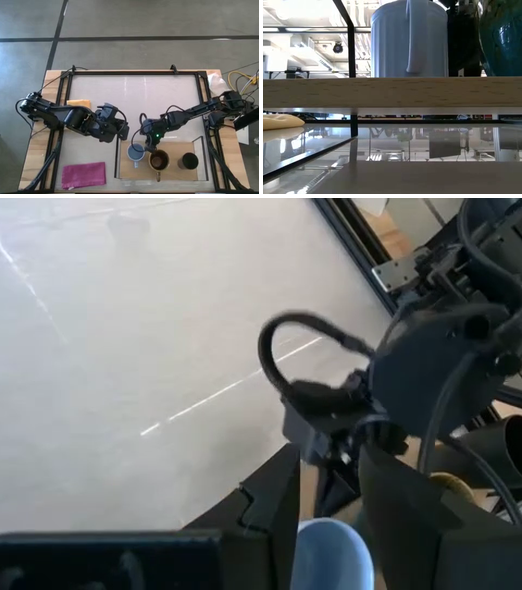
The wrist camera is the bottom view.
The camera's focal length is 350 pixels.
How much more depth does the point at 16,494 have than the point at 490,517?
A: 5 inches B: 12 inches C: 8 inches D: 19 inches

B

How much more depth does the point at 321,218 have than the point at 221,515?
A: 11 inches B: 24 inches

B

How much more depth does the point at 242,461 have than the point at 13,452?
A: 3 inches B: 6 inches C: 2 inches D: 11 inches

A

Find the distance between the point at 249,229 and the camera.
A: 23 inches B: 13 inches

A

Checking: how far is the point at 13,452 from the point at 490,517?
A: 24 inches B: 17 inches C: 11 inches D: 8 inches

B

